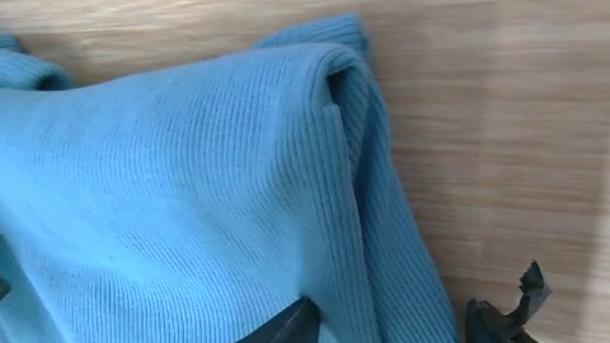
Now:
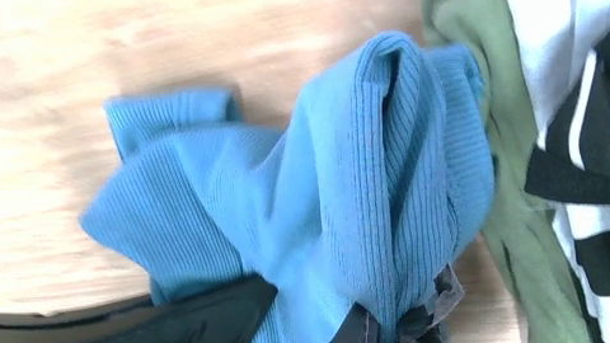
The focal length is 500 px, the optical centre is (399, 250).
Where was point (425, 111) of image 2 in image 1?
moved
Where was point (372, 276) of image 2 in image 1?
moved
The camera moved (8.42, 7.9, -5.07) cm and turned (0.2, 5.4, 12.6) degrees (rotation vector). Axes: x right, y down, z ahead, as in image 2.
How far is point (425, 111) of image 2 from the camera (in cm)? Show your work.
Match in image 1: it moved, so can't triangulate
Estimated depth ≈ 12.6 cm
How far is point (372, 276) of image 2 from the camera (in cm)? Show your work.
Match in image 1: it moved, so can't triangulate
Estimated depth ≈ 11.7 cm
